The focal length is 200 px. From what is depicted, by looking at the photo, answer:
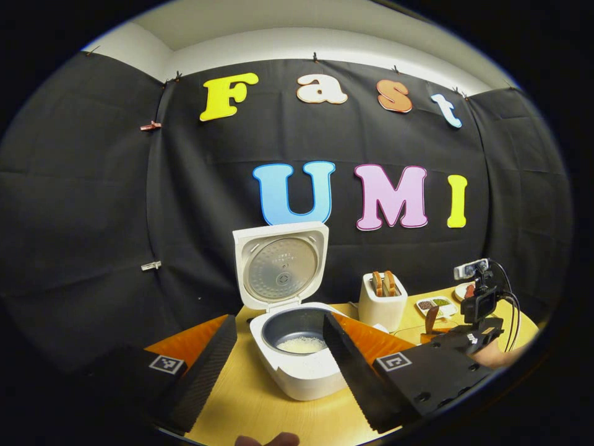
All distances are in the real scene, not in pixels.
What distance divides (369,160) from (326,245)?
507mm

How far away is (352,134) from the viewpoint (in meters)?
0.759

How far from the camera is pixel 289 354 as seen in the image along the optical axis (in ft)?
1.041

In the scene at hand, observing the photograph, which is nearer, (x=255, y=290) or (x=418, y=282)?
(x=255, y=290)

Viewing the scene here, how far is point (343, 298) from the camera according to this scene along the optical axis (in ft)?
2.648

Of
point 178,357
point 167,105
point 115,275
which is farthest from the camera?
point 167,105

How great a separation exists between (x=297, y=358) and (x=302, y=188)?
655 millimetres

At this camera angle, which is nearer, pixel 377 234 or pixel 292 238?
pixel 292 238

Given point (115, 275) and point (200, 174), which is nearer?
point (115, 275)

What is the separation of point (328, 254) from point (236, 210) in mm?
428

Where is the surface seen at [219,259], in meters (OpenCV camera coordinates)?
(-0.321, 0.174, 0.772)

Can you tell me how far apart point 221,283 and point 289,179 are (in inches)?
23.05

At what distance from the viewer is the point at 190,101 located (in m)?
0.704

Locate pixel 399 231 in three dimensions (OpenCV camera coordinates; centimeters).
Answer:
(45.3, 4.3, 79.1)

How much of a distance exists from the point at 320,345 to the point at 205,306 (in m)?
0.623

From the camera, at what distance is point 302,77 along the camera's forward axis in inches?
28.47

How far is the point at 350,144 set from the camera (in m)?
0.762

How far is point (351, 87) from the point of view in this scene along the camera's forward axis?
28.91 inches

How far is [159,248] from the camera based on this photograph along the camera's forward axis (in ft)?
2.402

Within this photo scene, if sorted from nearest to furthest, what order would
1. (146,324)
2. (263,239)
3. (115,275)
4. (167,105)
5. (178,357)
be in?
(178,357)
(263,239)
(115,275)
(146,324)
(167,105)

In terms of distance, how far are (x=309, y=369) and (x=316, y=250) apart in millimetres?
329

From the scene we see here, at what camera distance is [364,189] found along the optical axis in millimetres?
778

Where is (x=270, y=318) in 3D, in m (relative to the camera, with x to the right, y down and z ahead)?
(-0.063, 0.283, 0.461)
